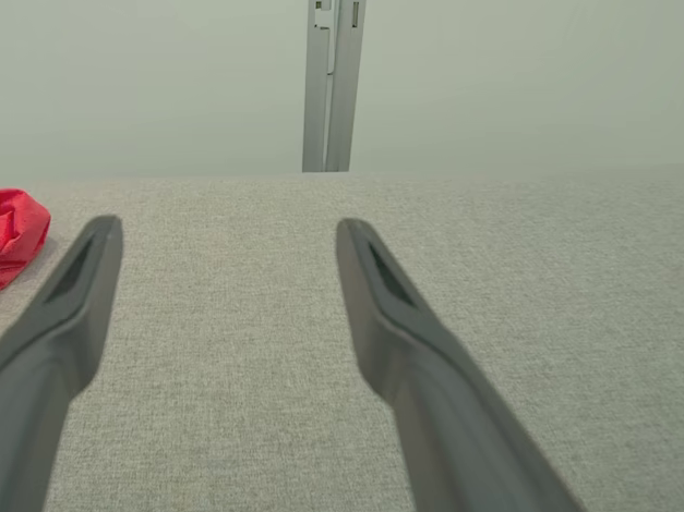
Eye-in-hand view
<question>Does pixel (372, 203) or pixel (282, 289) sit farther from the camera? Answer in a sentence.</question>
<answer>Pixel (372, 203) is further.</answer>
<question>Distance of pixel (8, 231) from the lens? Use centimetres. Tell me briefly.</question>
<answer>32.4 centimetres, roughly.</answer>
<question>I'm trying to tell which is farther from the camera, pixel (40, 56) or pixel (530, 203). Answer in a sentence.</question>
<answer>That would be pixel (40, 56).</answer>
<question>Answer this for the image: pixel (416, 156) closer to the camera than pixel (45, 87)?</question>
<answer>nope</answer>
